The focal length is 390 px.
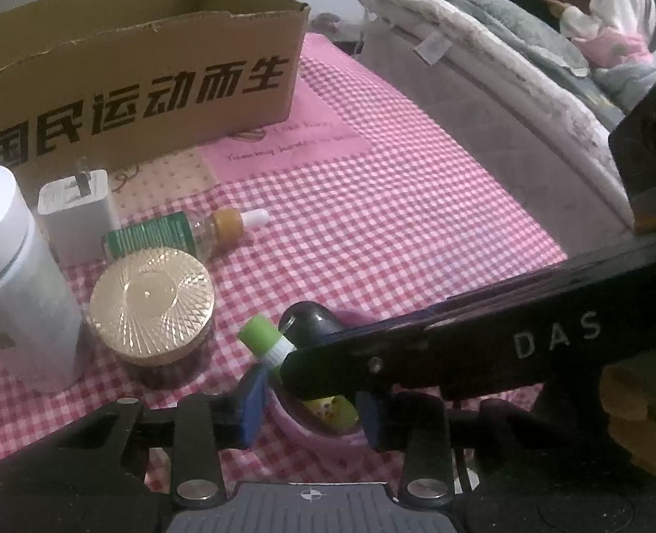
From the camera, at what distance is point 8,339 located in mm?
105

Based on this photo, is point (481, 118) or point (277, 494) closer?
point (277, 494)

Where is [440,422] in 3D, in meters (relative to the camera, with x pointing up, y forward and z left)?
(-0.037, 0.085, -0.027)

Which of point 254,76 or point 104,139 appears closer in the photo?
point 104,139

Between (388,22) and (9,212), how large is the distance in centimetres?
73.6

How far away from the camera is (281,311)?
7.90 inches

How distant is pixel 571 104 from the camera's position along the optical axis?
1.420 ft

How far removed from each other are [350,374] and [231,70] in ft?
0.741

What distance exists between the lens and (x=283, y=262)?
0.222m

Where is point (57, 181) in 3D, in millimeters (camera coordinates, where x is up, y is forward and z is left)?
(48, 169, 145)

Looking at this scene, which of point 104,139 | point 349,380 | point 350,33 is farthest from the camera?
point 350,33

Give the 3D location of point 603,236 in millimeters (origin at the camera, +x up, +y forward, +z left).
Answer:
(47, 450, -390)

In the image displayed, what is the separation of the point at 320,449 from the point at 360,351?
2.53 inches

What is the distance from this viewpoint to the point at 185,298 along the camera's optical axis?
0.495 feet

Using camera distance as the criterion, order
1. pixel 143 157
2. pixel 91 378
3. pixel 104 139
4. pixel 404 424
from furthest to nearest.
1. pixel 143 157
2. pixel 104 139
3. pixel 91 378
4. pixel 404 424

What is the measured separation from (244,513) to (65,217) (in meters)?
0.177

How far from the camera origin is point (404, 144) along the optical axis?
0.327m

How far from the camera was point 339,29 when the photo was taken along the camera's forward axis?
70.59 inches

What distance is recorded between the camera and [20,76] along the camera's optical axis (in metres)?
0.143

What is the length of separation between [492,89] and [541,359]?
0.580 metres

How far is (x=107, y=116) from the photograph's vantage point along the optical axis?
206mm

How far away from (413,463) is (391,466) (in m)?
0.106

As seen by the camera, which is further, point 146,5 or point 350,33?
point 350,33
